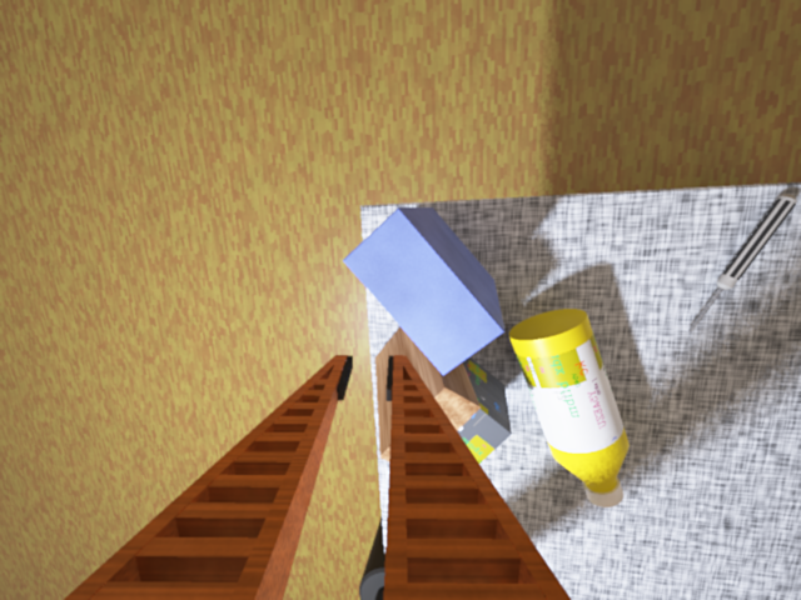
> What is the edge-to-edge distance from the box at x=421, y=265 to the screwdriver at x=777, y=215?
about 16.4 cm
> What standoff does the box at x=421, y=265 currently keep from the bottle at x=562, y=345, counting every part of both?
about 4.0 cm
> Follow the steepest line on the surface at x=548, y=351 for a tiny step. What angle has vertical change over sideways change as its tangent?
about 13°
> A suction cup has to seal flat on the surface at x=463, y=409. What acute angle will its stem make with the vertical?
about 21°
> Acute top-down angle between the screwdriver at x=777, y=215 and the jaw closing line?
about 67°
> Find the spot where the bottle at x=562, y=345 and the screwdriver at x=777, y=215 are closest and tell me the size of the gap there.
about 7.8 cm
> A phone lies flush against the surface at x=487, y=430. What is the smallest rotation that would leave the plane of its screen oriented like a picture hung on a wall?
about 90°
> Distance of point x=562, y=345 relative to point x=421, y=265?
about 14.8 cm
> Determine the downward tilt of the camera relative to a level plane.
about 72°
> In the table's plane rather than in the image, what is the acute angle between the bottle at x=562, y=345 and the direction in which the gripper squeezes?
about 67°
